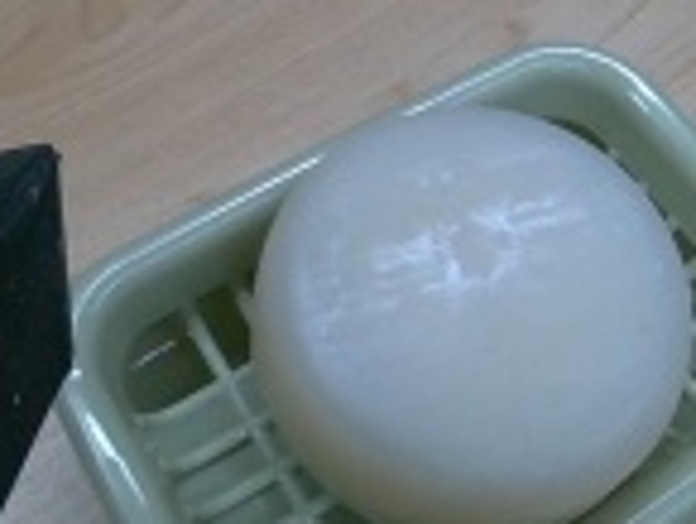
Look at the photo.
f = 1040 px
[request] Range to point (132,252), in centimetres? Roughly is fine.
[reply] The depth is 18 cm.
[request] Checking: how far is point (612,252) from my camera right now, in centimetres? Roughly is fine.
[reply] It's 15 cm away.
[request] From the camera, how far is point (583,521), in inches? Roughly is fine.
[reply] The depth is 6 in.
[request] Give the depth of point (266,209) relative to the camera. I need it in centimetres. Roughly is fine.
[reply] Roughly 18 cm from the viewpoint.
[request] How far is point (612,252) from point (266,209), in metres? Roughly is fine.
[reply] Straight line: 0.06 m.
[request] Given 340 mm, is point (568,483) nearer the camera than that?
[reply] yep
